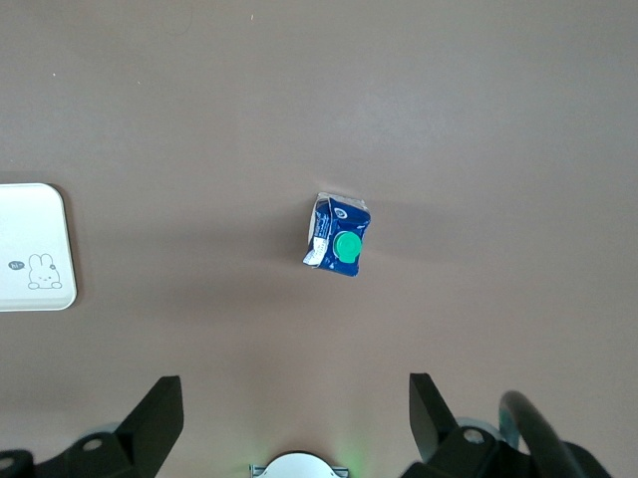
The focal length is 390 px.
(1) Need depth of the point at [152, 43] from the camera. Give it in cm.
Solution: Estimated at 59.2 centimeters.
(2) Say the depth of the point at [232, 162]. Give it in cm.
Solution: The depth is 62.5 centimeters.
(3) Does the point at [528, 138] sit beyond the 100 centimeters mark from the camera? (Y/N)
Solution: N
